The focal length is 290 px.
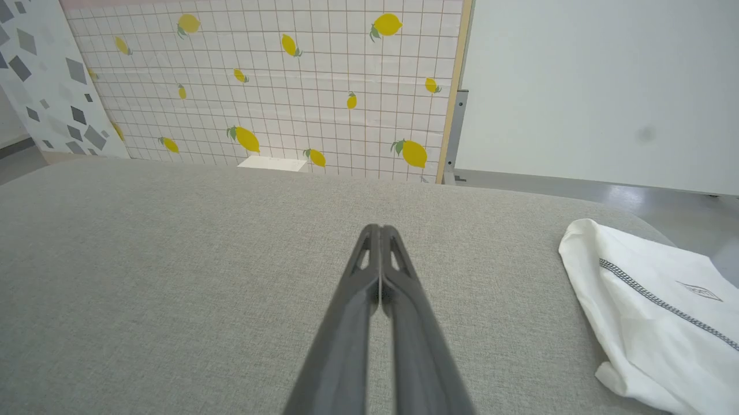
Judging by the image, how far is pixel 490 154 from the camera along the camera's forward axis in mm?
1043

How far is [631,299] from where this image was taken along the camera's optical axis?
0.742 feet

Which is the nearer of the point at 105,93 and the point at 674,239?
the point at 674,239

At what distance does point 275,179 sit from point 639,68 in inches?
42.55

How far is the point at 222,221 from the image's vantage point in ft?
1.119

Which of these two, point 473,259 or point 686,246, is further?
point 686,246

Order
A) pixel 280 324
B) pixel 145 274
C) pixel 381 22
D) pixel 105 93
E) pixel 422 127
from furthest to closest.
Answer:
pixel 105 93 > pixel 422 127 > pixel 381 22 > pixel 145 274 > pixel 280 324

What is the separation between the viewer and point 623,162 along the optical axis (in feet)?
3.174

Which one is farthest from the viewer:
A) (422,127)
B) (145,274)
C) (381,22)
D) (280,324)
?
(422,127)

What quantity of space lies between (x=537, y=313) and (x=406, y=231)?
147 millimetres

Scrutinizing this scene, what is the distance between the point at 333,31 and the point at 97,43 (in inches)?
32.91

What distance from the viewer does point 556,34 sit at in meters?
0.808

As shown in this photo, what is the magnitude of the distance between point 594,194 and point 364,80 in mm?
929

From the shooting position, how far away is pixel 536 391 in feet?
0.630

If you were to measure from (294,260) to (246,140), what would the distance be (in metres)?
0.872

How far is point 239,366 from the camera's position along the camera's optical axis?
0.204 m

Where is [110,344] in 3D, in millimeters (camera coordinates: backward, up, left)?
(-215, -108, 204)

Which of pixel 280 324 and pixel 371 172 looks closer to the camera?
pixel 280 324

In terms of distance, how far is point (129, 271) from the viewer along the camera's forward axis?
0.900ft

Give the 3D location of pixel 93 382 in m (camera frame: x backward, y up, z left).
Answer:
(-0.193, -0.126, 0.199)

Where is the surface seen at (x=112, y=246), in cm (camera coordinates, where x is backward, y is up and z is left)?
(-30.4, -4.3, 28.3)

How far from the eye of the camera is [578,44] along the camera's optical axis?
0.810m

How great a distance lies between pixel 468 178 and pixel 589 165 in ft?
1.351
